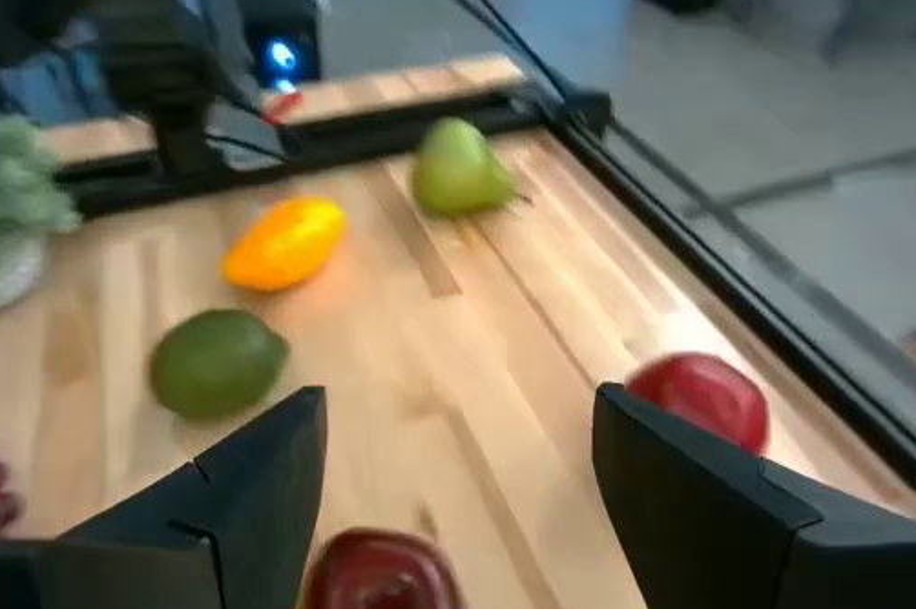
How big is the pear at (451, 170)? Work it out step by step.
Physical size ≈ 7.7 cm
Edge pixels: (427, 135), (479, 210)
Apparent size = √((479 − 427)² + (210 − 135)²) = 91 px
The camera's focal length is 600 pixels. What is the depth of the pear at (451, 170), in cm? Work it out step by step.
Distance = focal length × physical size ÷ apparent size = 600 × 7.7 ÷ 91 = 50.8 cm
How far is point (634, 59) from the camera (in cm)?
269.6
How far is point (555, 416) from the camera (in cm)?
38.2
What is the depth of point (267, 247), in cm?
43.6
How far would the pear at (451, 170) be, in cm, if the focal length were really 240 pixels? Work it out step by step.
Distance = focal length × physical size ÷ apparent size = 240 × 7.7 ÷ 91 = 20.3 cm
